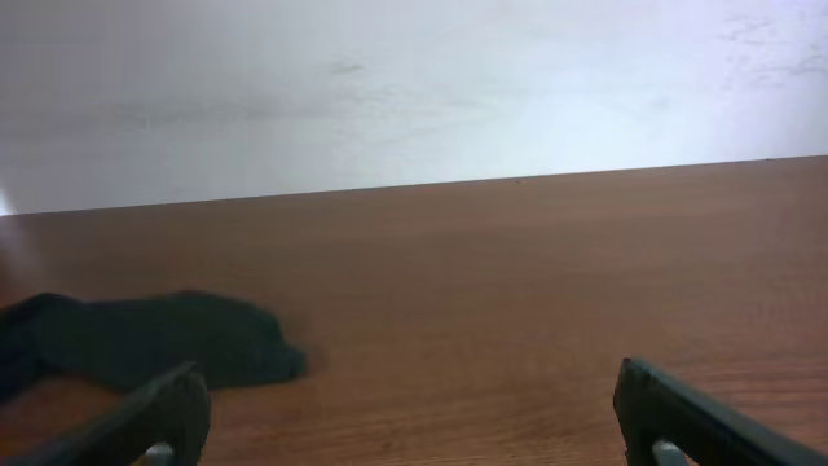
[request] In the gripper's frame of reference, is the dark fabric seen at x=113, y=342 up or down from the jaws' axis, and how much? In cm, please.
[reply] 14 cm down
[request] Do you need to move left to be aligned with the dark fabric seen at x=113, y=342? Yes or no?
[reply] Yes
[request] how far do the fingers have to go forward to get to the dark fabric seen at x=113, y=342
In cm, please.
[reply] 18 cm
